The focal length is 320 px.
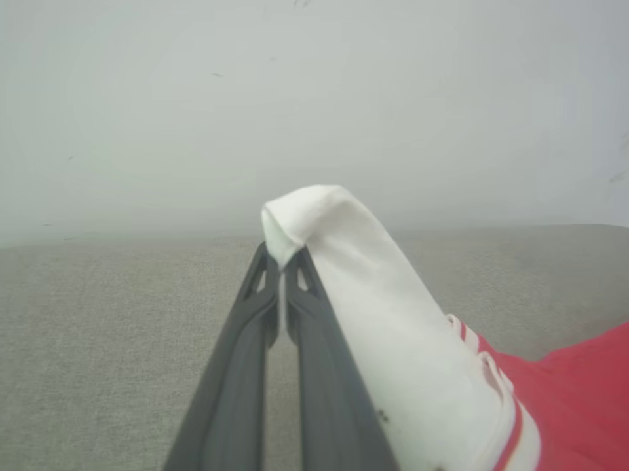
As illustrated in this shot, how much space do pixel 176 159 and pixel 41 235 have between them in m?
0.260

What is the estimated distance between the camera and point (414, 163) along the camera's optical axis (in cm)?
56.7

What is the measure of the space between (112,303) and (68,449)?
122mm

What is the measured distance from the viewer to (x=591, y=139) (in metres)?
0.635

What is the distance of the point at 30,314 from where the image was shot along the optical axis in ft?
0.838

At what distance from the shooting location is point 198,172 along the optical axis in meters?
0.486

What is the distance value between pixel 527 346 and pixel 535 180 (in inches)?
19.82

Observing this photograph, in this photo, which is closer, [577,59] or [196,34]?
[196,34]

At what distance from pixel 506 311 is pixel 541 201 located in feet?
1.650

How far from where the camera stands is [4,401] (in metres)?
0.194

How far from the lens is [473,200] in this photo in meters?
0.650

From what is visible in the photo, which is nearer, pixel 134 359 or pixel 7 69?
pixel 134 359

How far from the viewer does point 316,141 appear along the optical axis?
503 millimetres

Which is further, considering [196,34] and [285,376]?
[196,34]

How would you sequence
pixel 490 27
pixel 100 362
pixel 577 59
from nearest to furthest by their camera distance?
pixel 100 362 < pixel 490 27 < pixel 577 59

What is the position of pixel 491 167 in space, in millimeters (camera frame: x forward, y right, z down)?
(614, 332, -128)

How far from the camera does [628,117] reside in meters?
0.627

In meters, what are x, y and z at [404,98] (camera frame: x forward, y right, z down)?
(0.498, 0.139, -0.213)

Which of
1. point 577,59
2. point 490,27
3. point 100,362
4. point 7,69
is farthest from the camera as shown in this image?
point 577,59

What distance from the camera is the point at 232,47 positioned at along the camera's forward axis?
1.328ft

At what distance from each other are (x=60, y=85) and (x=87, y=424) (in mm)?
411

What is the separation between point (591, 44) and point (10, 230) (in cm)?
99.3

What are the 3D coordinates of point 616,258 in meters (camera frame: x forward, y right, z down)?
(0.443, 0.410, 0.031)
